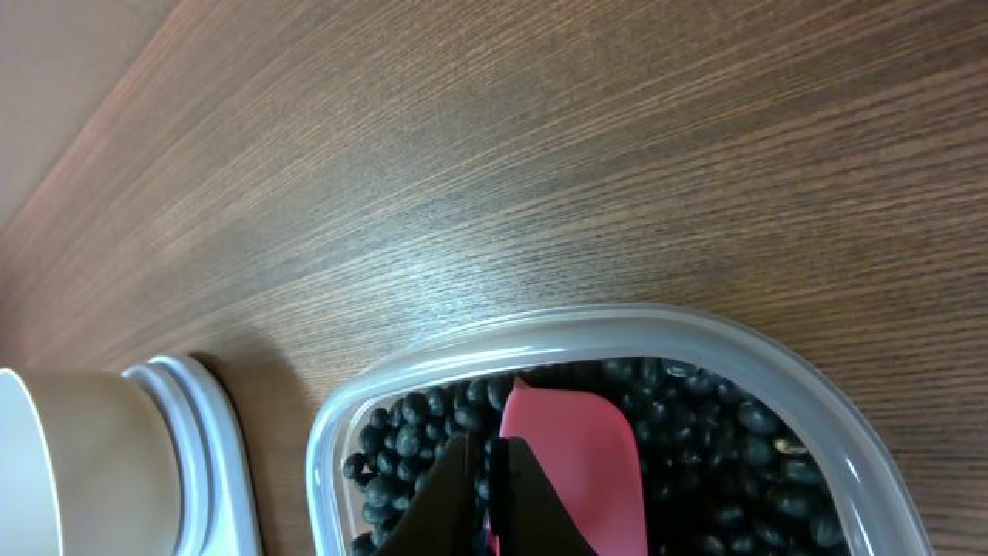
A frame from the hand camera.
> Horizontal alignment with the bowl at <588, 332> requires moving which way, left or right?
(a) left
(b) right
b
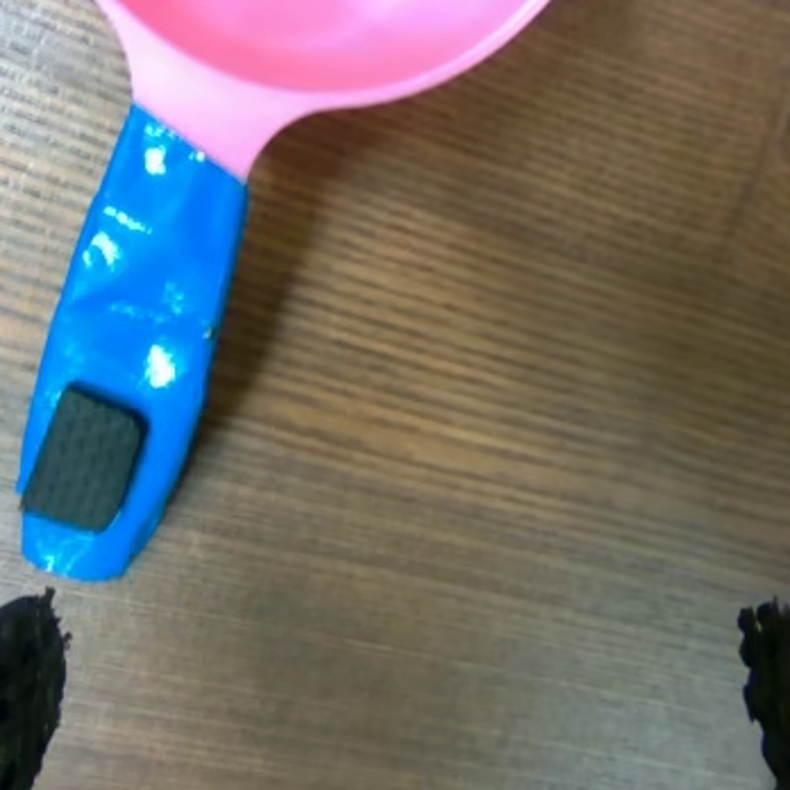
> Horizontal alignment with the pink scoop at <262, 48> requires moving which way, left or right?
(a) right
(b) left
b
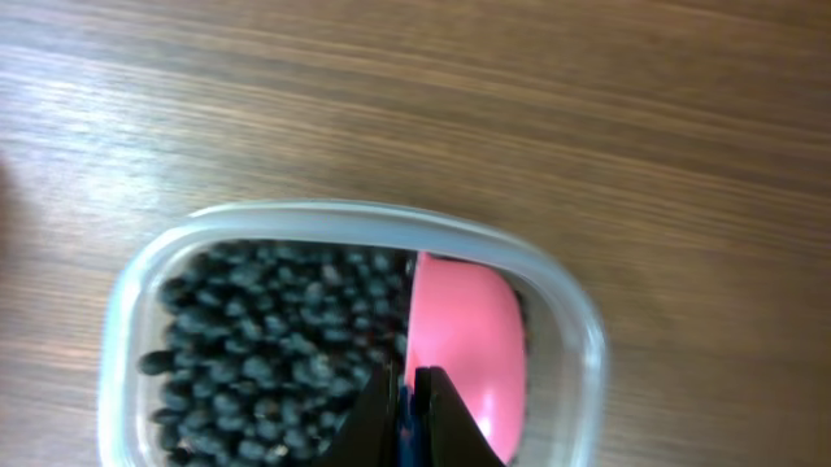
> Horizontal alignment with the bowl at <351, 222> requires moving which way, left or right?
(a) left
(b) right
a
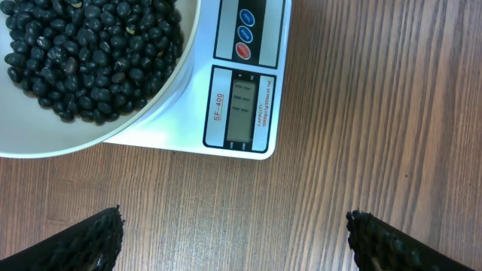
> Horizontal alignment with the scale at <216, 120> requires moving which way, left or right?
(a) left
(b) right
a
